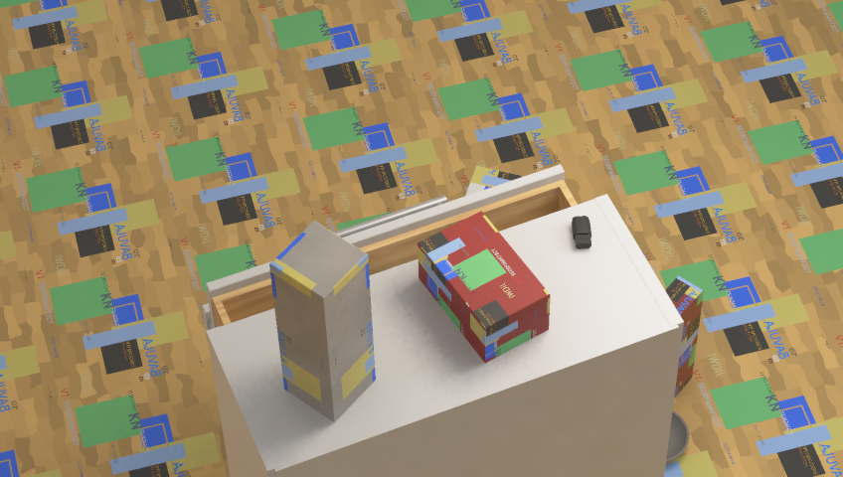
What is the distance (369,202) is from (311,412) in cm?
80.1

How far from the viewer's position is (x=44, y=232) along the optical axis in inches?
119.53

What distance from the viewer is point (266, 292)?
243.6 centimetres

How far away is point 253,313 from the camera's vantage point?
2456 millimetres

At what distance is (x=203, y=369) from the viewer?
2.894m

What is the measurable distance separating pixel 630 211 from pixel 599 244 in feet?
2.077

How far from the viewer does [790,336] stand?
2909 millimetres

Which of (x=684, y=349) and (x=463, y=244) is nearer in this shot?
(x=463, y=244)

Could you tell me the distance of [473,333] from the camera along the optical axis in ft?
7.584

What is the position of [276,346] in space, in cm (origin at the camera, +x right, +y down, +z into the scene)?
(-15.1, 11.2, 234.1)

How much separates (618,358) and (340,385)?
1.001ft

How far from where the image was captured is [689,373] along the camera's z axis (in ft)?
9.352

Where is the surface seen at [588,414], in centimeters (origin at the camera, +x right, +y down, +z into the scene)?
(17.9, 18.9, 241.0)

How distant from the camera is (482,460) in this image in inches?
94.26

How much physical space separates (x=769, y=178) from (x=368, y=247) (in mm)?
819

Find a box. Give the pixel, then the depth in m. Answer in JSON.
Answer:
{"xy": [324, 320], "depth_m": 2.140}

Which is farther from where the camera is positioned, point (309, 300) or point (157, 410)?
point (157, 410)

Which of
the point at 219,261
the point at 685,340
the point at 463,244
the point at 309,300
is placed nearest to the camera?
the point at 309,300
